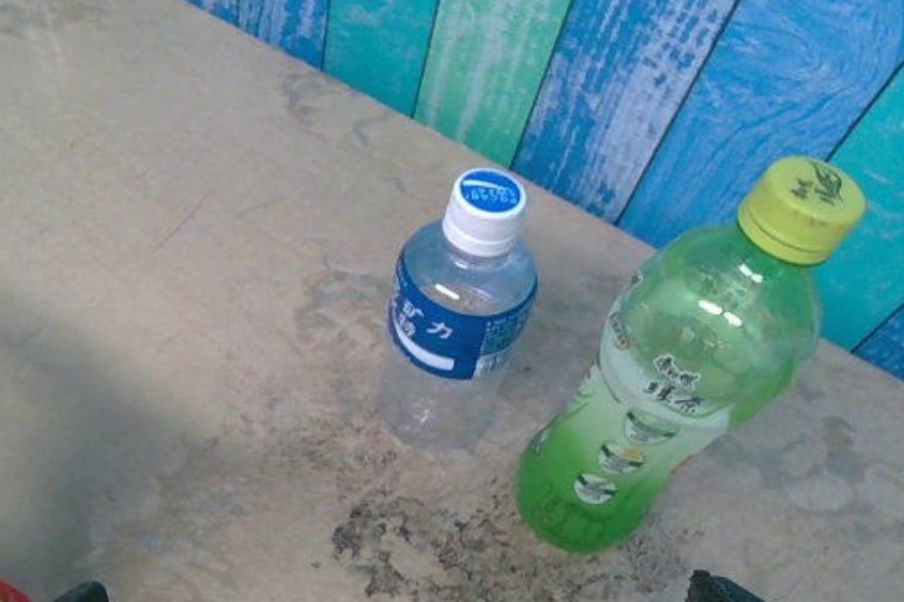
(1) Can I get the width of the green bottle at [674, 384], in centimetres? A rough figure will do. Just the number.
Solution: 6
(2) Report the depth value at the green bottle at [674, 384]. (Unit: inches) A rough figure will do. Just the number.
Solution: 10
